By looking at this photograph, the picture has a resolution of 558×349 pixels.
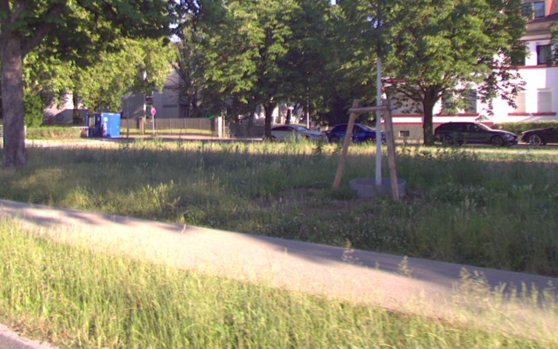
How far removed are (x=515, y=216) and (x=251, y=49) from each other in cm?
3083

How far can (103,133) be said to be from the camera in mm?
62603

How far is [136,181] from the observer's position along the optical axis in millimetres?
12427

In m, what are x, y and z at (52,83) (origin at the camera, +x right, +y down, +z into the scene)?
(-16.03, -6.14, 41.42)

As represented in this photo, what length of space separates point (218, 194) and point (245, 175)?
1.46 metres

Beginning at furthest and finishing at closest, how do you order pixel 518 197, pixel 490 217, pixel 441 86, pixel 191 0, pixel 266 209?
pixel 441 86 → pixel 191 0 → pixel 266 209 → pixel 518 197 → pixel 490 217

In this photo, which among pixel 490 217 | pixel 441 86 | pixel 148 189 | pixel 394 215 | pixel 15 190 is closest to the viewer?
pixel 490 217

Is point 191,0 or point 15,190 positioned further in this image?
point 191,0

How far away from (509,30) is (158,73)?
111 feet

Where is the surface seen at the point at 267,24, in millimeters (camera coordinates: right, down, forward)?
(-751, -9825, 40835)

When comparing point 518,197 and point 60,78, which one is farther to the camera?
point 60,78

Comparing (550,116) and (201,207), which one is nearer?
(201,207)

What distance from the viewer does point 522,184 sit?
356 inches

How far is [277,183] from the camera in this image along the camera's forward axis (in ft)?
36.4

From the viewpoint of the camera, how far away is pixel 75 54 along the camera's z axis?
18.3 meters

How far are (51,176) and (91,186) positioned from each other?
2.16m

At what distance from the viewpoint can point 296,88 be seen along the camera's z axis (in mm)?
37825

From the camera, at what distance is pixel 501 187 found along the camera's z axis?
968 centimetres

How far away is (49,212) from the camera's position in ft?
31.5

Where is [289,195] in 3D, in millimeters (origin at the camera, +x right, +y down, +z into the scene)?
(146, 321, 9831)

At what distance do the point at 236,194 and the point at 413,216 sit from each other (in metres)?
3.26

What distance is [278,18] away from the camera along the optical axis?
38.1 metres

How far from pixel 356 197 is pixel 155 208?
2.94 m
